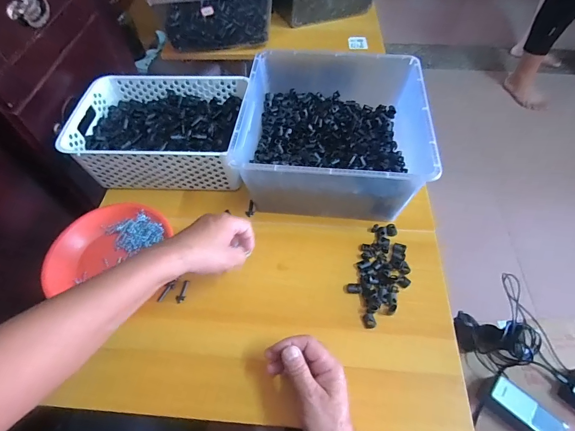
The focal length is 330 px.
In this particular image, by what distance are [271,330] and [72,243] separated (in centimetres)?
35.1

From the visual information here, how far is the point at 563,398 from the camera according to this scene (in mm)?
639

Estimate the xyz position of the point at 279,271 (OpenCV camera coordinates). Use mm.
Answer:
(-13, 88, 518)

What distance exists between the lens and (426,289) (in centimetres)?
49.1

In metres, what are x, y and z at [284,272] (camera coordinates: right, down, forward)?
(-0.005, 0.090, 0.517)

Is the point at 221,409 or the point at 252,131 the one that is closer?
the point at 221,409

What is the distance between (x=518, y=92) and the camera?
155.3cm

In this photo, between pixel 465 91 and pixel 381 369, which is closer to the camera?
pixel 381 369

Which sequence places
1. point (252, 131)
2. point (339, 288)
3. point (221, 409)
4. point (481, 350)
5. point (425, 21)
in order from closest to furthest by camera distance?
1. point (221, 409)
2. point (339, 288)
3. point (252, 131)
4. point (481, 350)
5. point (425, 21)

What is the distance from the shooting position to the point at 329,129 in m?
0.660

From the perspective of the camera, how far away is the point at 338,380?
37.0 cm

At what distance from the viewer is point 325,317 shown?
481 mm

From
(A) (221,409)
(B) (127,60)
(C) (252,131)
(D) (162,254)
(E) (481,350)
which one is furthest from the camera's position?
(B) (127,60)

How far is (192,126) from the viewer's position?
0.605 metres

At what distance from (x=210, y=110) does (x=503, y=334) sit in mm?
722

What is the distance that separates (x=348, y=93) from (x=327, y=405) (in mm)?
554

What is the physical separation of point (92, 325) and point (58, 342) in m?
0.029

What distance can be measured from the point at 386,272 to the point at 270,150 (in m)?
0.293

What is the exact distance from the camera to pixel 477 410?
629 millimetres

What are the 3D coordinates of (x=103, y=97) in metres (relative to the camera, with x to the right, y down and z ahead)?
(-0.360, -0.231, 0.643)

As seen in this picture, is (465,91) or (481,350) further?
(465,91)

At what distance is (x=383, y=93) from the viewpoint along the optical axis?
65.9cm

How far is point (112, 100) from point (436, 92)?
1.876 meters
